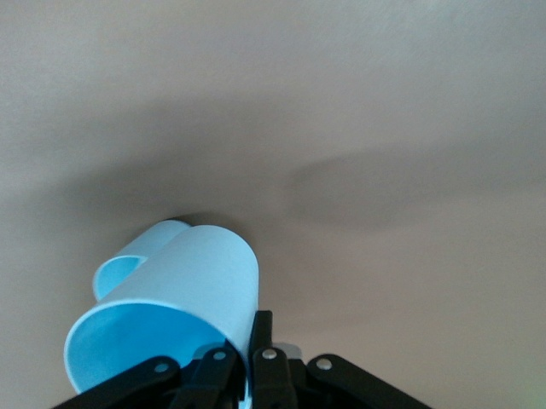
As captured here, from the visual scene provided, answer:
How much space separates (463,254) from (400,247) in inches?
2.39

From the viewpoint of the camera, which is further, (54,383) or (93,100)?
(54,383)

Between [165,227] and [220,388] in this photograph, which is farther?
[165,227]

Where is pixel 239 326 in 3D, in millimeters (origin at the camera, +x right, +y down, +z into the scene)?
(-15, 50, 137)

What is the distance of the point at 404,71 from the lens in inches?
10.05

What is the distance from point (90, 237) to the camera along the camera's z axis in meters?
0.34

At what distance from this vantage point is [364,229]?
31.5 centimetres

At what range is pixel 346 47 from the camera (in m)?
0.25

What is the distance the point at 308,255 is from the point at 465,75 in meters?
0.20

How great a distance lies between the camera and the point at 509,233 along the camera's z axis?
0.994 ft

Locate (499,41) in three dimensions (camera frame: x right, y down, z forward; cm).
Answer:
(16.6, -12.2, 24.1)

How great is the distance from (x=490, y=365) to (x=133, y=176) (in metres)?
0.43

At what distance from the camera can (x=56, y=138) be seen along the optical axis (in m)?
0.29

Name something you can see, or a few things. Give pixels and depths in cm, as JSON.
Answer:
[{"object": "held cup", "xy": [170, 328], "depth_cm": 19.4}]

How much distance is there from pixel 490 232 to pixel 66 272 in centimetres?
43.1

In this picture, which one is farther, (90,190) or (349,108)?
(90,190)

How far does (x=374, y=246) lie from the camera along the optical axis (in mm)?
322

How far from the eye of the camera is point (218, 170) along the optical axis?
0.30m
